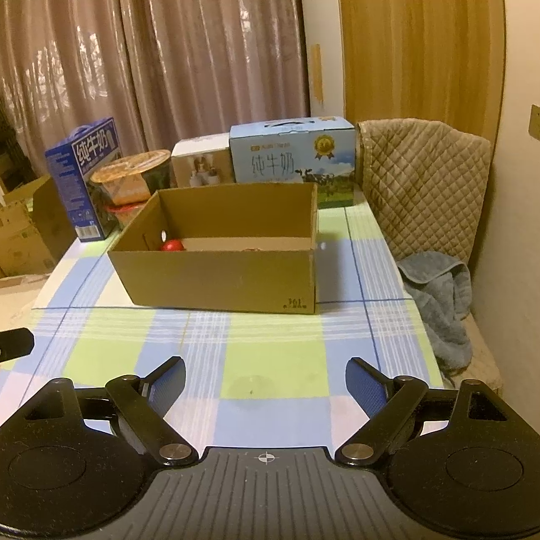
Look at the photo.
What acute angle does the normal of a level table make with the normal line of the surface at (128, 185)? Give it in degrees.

74°.

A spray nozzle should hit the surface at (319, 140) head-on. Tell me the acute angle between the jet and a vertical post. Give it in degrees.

89°.

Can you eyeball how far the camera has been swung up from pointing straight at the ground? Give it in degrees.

50°.

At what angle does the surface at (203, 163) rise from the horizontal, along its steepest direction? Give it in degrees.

90°.

